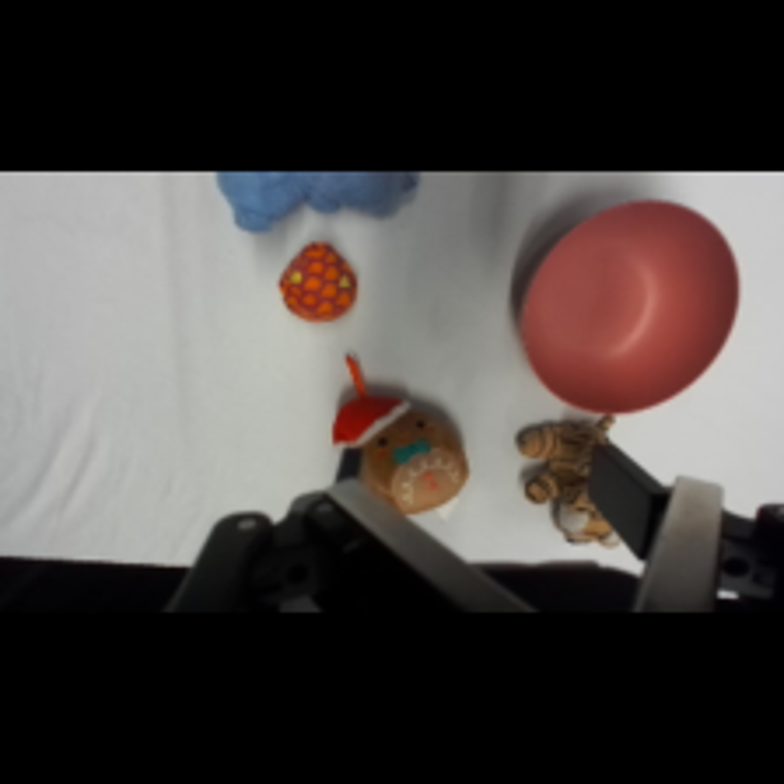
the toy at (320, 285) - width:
5.6 centimetres
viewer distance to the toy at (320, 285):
34.9 centimetres
